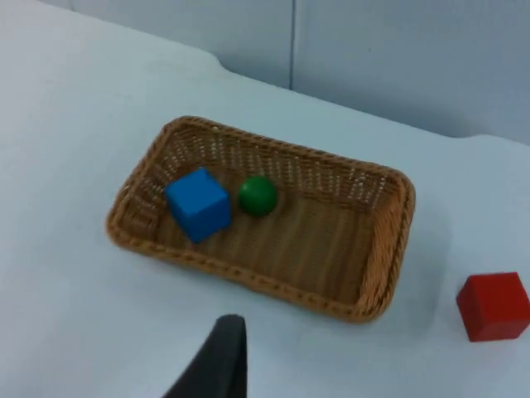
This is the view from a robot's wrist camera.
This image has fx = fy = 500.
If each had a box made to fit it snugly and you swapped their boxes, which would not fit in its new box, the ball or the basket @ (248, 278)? the basket
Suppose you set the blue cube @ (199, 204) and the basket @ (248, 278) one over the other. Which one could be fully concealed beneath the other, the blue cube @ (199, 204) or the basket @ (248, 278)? the blue cube
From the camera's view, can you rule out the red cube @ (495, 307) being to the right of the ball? no
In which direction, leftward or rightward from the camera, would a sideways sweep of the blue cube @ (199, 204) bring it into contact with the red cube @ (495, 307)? rightward
